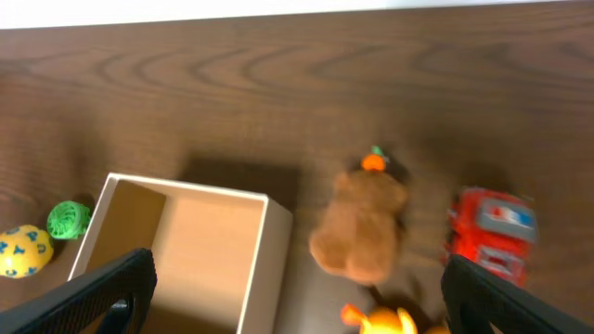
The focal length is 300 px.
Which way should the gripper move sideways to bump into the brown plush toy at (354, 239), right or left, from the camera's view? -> right
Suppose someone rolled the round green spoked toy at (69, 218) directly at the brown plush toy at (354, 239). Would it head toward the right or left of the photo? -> right
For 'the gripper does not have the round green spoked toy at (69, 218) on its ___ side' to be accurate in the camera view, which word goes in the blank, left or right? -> right
